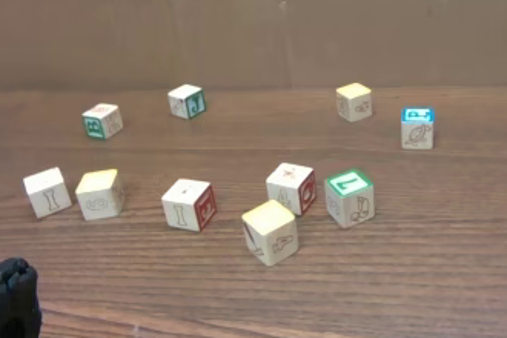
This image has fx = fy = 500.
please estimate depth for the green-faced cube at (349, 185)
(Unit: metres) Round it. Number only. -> 0.39
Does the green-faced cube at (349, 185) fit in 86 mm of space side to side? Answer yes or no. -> Yes
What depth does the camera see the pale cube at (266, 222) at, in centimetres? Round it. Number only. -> 36
